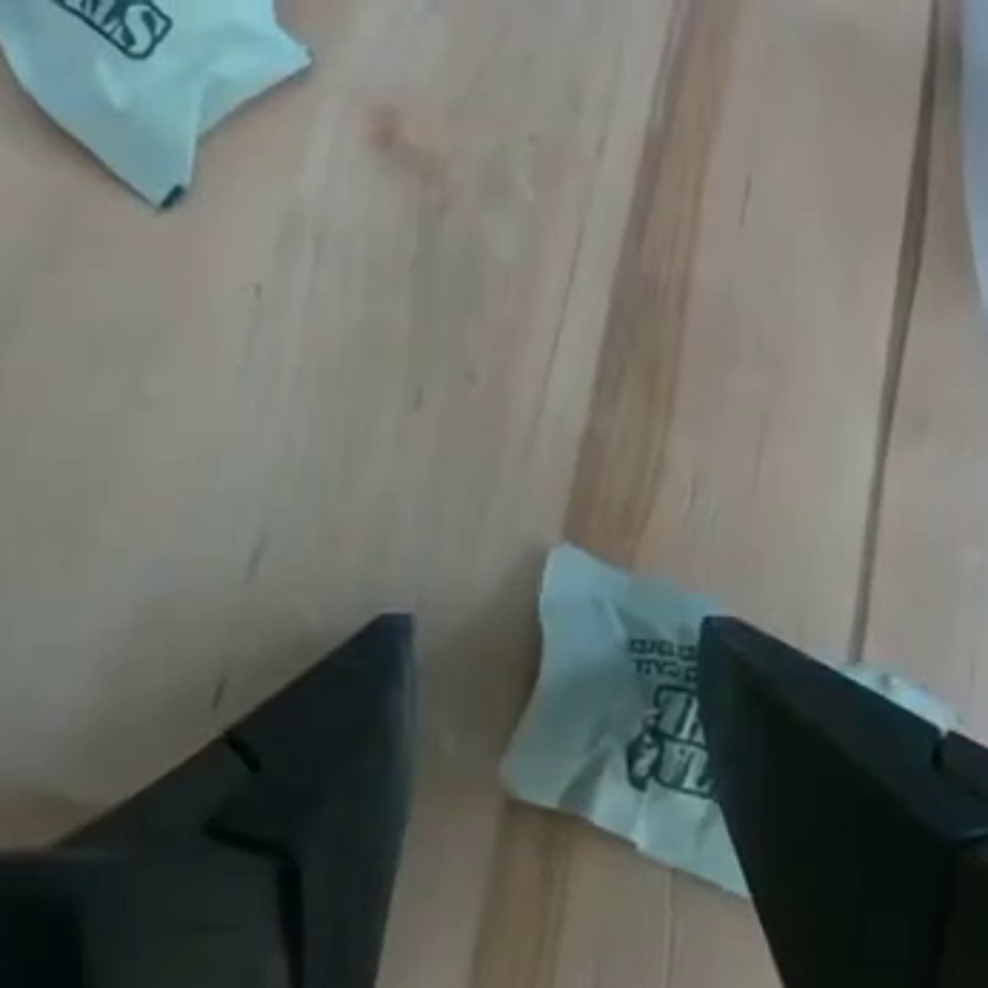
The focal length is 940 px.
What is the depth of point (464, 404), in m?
0.12
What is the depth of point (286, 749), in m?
0.07
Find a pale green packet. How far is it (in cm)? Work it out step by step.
Pixel: (603, 760)
Edge pixels: (622, 836), (676, 590)
Size in pixels = √((676 - 622)² + (836 - 590)²) = 252 px
Physical size ≈ 3.1 cm
Depth = focal length × physical size / size in pixels = 940 × 3.1 / 252 = 11.6 cm
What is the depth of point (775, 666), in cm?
8.9
